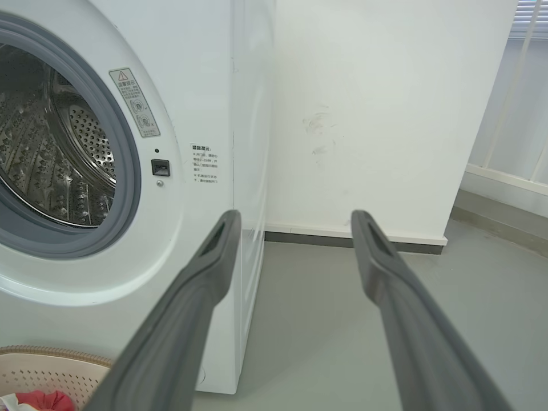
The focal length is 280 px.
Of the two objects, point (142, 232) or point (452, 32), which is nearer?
point (142, 232)

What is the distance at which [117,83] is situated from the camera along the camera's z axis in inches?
13.42

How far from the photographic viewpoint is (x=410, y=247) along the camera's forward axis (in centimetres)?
107.7

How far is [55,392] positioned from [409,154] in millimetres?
1097

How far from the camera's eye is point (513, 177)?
132.5 cm

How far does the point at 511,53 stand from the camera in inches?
47.52

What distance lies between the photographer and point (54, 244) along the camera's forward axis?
1.514 feet

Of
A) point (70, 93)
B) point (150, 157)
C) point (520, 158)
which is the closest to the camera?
point (150, 157)

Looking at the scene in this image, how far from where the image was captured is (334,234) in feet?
3.485

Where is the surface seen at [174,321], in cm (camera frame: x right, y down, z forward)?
(-2.4, 2.8, 7.1)

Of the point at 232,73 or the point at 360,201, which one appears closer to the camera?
the point at 232,73

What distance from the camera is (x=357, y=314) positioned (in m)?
0.797

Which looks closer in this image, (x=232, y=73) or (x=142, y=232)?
(x=232, y=73)

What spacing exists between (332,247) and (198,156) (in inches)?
33.19

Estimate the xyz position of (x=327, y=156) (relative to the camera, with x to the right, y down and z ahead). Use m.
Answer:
(0.185, -0.172, 0.970)

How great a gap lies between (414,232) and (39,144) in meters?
1.191

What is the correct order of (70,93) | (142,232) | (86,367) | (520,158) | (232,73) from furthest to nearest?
(520,158)
(70,93)
(86,367)
(142,232)
(232,73)

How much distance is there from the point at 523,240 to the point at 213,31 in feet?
4.989

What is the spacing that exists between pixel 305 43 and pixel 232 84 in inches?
25.57

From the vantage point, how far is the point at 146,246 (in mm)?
444

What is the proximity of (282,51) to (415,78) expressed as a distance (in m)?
0.423

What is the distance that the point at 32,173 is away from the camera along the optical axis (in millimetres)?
662

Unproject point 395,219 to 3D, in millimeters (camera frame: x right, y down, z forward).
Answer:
(459, 52, 1041)
